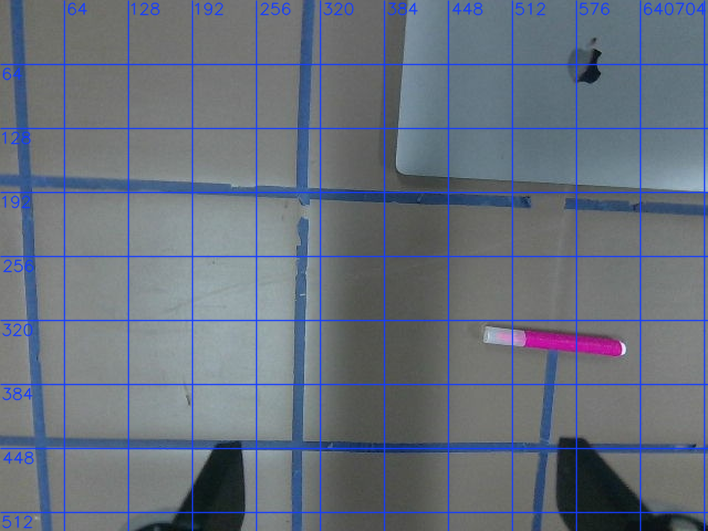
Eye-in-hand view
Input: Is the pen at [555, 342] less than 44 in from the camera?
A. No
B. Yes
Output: B
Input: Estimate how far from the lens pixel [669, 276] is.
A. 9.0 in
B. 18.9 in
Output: B
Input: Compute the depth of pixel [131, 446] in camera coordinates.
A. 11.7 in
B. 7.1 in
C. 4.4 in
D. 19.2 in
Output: D
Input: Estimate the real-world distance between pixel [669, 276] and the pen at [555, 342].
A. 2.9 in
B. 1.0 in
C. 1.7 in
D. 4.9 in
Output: D
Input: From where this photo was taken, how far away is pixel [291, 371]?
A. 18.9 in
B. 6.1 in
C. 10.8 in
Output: A
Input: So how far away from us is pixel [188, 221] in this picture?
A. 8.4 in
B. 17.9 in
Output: B
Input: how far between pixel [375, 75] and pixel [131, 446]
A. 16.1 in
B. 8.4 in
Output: A
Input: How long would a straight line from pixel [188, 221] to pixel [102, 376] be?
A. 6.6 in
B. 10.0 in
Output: A
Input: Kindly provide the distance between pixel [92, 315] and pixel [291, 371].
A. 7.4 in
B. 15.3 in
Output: A
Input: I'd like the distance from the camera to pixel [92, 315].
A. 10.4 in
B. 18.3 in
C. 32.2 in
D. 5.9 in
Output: B
